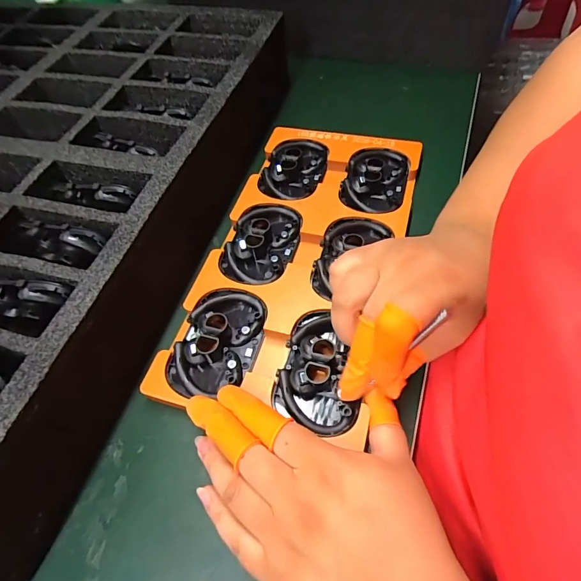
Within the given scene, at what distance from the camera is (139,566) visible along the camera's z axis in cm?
21.9

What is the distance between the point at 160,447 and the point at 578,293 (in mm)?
251

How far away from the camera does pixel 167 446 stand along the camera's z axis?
0.258 meters

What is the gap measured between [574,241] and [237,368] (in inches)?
8.17

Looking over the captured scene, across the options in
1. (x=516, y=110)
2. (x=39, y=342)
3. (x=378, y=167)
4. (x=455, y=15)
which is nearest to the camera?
(x=39, y=342)

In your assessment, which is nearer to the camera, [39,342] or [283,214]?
[39,342]

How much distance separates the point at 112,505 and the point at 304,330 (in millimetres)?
166

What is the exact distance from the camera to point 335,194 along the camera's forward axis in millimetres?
355

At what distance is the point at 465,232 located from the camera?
0.250 metres

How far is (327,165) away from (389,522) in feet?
1.028

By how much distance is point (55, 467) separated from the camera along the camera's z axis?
0.224 meters

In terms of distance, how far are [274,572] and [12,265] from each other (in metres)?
0.243

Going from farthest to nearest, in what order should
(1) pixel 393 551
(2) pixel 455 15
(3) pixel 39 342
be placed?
(2) pixel 455 15, (3) pixel 39 342, (1) pixel 393 551

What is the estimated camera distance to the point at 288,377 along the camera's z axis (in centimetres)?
25.6

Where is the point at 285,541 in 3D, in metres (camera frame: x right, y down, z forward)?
(-0.003, 0.127, 0.192)

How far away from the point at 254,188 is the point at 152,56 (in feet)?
0.575

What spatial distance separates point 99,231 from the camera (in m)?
0.267

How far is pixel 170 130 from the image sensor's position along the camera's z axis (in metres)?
0.328

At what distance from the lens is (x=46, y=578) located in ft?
0.725

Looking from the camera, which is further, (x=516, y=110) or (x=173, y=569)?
(x=516, y=110)

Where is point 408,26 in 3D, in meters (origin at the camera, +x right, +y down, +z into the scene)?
(0.140, -0.313, 0.450)

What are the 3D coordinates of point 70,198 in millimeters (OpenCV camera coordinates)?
(-170, -71, 293)

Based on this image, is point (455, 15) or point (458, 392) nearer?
point (458, 392)
